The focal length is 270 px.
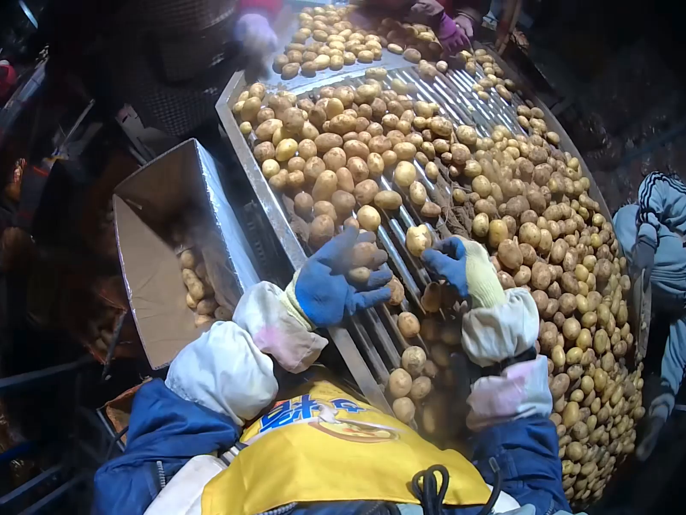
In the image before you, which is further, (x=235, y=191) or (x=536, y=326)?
(x=235, y=191)

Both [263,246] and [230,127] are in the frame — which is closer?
[230,127]

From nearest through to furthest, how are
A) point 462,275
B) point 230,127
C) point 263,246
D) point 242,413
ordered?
1. point 242,413
2. point 462,275
3. point 230,127
4. point 263,246

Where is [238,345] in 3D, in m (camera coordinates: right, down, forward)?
(-0.117, 0.100, 0.271)

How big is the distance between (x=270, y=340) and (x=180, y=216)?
1.748ft

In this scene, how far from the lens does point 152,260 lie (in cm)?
51.4

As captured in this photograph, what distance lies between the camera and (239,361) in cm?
26.0

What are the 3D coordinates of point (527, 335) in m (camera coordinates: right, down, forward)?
(0.232, 0.094, 0.259)

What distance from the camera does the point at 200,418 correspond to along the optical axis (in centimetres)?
19.7

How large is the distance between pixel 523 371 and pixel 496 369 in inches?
1.76

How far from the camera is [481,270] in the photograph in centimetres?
33.0

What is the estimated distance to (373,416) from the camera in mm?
280

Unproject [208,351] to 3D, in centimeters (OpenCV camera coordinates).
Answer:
(-15.0, 10.6, 25.6)

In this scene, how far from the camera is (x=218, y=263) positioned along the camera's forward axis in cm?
43.0

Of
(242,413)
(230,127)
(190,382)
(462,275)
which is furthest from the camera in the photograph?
(230,127)

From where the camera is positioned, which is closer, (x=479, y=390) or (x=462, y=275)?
(x=479, y=390)

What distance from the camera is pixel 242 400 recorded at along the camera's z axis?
24.9cm

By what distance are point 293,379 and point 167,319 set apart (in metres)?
0.368

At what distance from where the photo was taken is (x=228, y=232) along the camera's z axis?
434mm

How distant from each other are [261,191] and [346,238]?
189 millimetres

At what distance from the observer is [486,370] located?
0.295m

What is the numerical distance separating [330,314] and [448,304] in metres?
0.256

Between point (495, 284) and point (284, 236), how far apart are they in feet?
1.065
